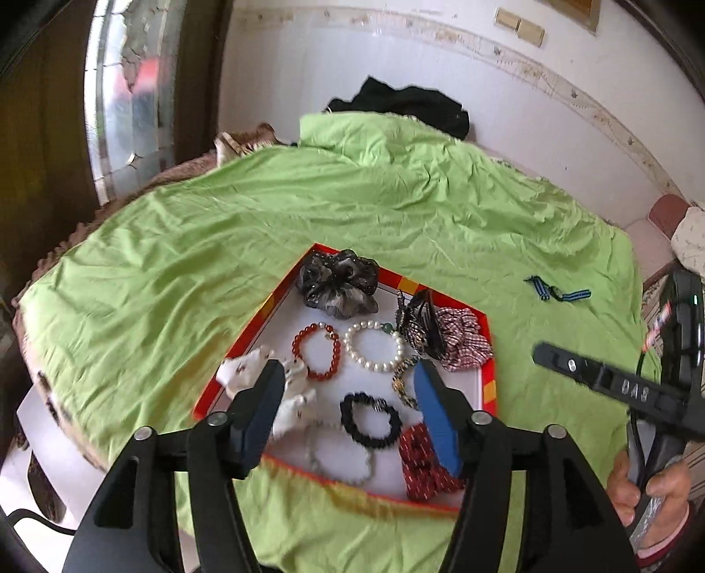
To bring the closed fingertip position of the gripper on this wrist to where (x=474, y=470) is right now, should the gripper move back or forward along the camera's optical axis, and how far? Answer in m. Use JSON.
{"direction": "back", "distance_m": 0.073}

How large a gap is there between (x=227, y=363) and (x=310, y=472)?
0.110 m

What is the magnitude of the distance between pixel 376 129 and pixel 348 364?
0.562m

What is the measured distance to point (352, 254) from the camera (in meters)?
0.313

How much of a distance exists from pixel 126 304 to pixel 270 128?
685mm

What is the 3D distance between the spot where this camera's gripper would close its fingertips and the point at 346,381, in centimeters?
13.0

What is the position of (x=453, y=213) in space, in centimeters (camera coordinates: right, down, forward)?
(23.9, -18.8, 57.6)

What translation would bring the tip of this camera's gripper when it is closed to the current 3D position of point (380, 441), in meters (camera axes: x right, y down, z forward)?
(0.026, 0.091, 0.074)

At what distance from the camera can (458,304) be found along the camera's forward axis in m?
0.345

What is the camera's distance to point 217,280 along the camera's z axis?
293mm

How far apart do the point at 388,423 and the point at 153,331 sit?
248 millimetres

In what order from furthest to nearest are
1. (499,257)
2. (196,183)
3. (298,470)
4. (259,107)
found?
(259,107) → (499,257) → (196,183) → (298,470)

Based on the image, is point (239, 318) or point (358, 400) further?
point (239, 318)

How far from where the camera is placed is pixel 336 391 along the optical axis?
241mm

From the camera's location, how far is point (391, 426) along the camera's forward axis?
21.8 centimetres

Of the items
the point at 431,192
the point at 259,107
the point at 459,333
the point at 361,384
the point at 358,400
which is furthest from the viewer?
the point at 259,107

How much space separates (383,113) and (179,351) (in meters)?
0.697

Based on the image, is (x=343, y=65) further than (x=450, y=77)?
Yes

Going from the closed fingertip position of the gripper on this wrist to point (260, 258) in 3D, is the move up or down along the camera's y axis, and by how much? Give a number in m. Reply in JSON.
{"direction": "up", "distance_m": 0.082}

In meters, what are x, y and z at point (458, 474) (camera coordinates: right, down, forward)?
(0.031, 0.053, 0.061)

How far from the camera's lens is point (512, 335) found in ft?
1.191

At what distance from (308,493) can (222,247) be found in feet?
1.001

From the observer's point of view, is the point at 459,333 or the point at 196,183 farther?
the point at 196,183

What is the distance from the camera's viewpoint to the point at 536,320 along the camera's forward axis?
1.324ft

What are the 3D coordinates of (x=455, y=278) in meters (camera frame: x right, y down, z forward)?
(0.177, -0.026, 0.430)

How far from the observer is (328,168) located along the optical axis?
0.528m

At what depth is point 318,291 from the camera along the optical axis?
0.930 ft
